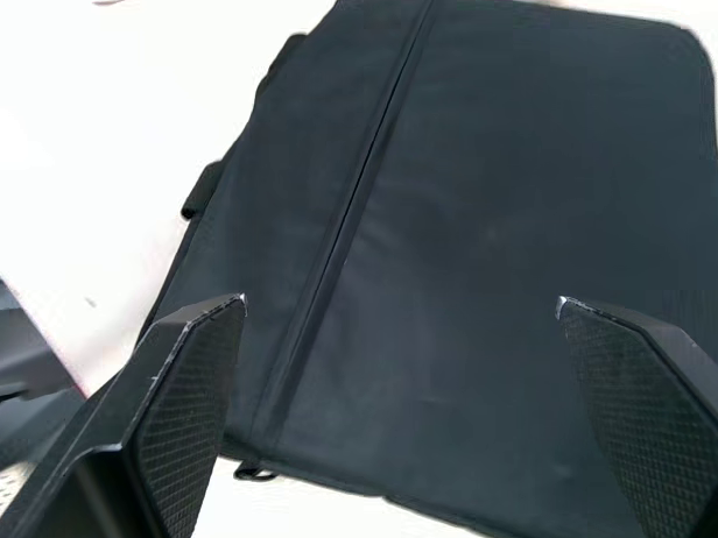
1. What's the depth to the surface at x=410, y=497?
Maybe 18.2 centimeters.
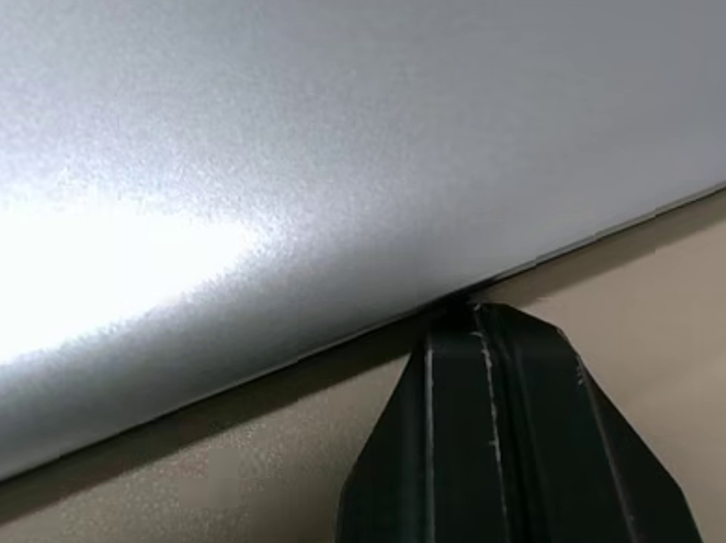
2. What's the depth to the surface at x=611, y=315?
Maybe 10.1 centimeters.
